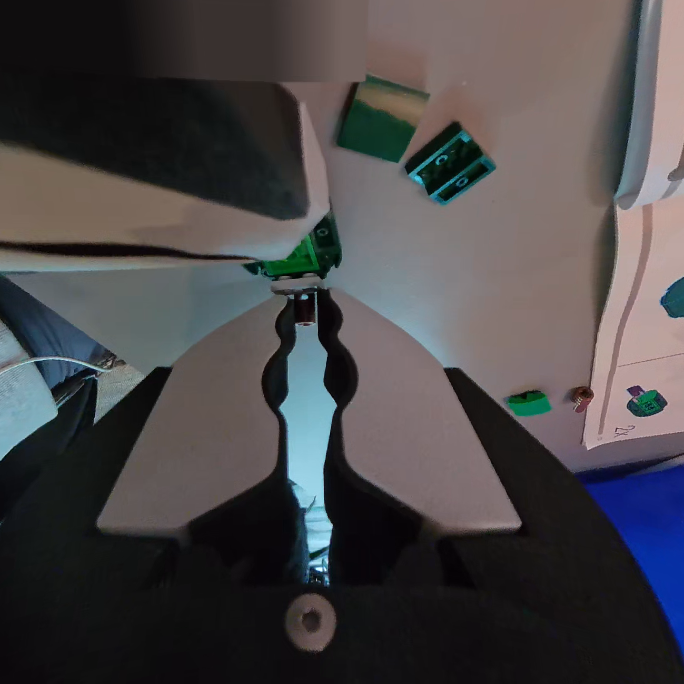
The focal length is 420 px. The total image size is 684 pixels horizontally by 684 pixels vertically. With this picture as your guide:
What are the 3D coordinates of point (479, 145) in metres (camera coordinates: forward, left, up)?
(0.105, -0.033, 0.048)

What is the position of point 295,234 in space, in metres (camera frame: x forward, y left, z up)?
(0.065, 0.008, 0.017)

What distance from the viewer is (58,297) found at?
5.73 inches

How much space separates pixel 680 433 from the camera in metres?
0.26

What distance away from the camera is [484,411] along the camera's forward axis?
0.09 metres

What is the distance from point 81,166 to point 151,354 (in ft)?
0.54

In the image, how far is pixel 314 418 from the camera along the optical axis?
236 millimetres

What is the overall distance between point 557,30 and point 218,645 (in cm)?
11.8

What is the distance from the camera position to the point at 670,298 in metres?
0.15

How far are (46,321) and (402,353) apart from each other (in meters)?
0.21

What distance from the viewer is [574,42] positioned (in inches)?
3.50

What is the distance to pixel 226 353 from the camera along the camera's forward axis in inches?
3.79

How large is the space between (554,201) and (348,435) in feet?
0.30

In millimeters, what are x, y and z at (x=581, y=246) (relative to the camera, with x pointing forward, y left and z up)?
(136, -73, 30)

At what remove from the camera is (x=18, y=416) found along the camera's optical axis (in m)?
0.23

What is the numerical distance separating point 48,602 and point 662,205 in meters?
0.16

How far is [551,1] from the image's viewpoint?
8.3 cm
